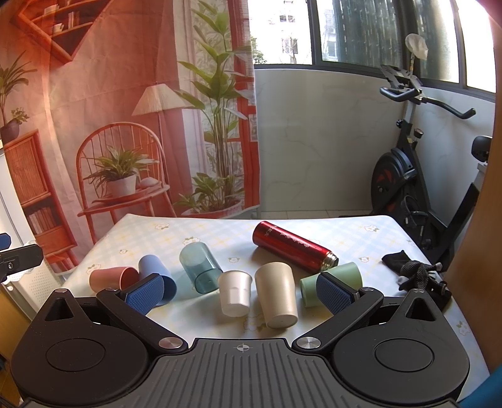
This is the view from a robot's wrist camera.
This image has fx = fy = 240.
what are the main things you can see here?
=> cups, a bottle, a table, an exercise bike
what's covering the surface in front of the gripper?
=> a pale checkered tablecloth
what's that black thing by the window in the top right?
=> an exercise bike
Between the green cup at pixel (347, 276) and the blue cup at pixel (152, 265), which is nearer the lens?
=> The green cup.
